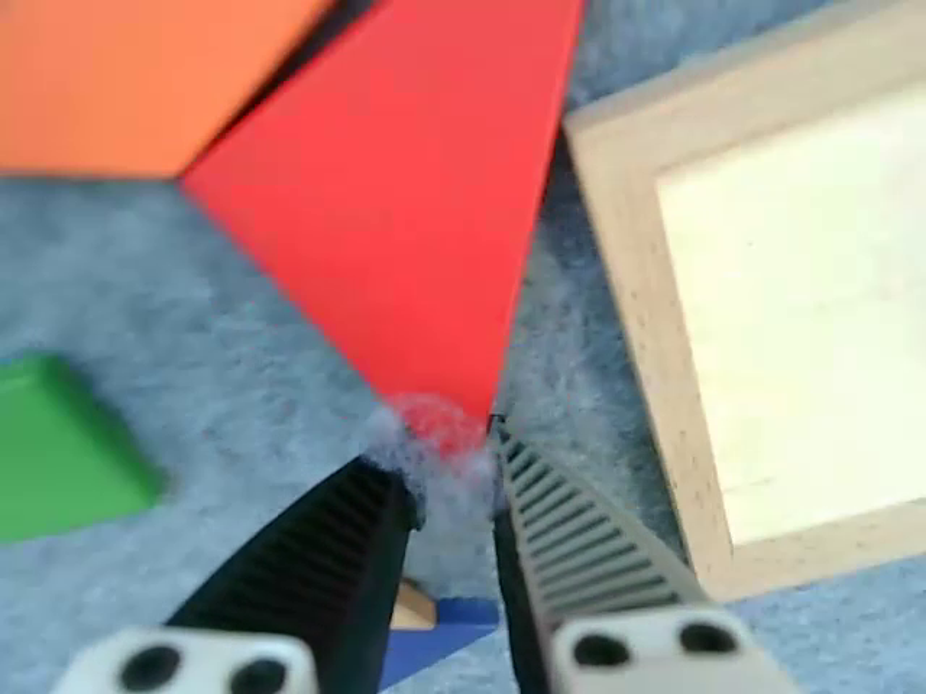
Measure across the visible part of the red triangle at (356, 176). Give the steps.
True size ≈ 4.4 cm
Edges: (213, 143), (536, 219)
Size in pixels = √((536 - 213)² + (219 - 143)²) = 332 px
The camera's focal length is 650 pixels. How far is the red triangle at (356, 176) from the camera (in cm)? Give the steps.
Depth = focal length · true size / size in pixels = 650 · 4.4 / 332 = 8.6 cm
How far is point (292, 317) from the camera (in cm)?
11.0
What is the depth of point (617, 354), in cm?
11.9
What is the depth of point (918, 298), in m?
0.113
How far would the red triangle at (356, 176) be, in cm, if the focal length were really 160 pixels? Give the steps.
Depth = focal length · true size / size in pixels = 160 · 4.4 / 332 = 2.1 cm
